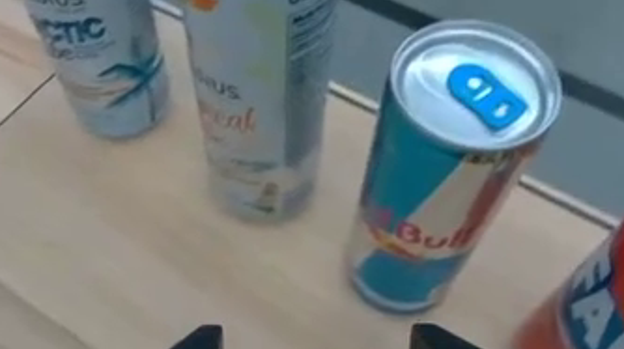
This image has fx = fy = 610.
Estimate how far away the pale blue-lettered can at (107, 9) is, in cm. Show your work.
Actual size ≈ 5.3 cm
Edges: (33, 26), (148, 0)
Size in pixels = √((148 − 33)² + (26 − 0)²) = 118 px
Depth = focal length × actual size ÷ size in pixels = 610 × 5.3 ÷ 118 = 27.4 cm
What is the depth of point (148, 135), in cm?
35.0
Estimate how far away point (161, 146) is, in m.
0.35
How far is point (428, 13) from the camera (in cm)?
158.3
